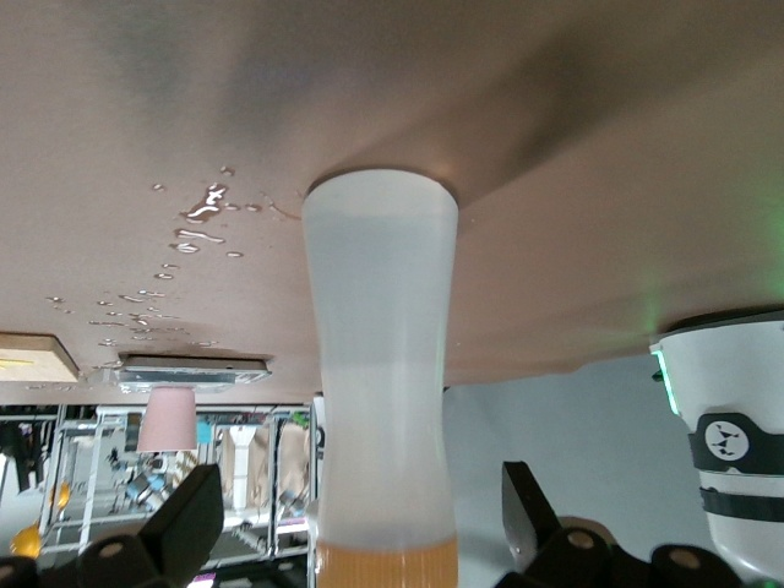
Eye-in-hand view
the bottle near (381,368) depth = 17 cm
in-plane offset from the gripper's centerline to the bottle near (381,368) = Right 1 cm / up 3 cm
